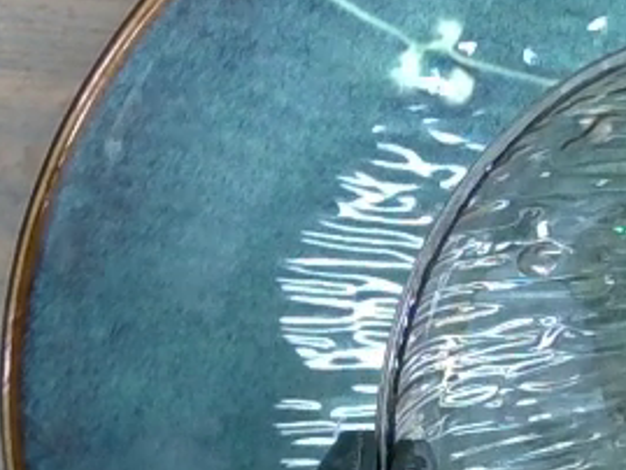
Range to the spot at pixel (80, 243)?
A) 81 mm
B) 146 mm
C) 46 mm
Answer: B
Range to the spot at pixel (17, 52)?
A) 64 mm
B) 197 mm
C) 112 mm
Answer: B
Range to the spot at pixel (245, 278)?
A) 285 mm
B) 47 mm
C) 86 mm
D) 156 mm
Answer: D
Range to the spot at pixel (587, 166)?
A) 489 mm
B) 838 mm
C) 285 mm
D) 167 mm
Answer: D
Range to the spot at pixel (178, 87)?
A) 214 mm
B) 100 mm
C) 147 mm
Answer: C
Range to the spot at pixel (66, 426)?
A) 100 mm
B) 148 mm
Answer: B
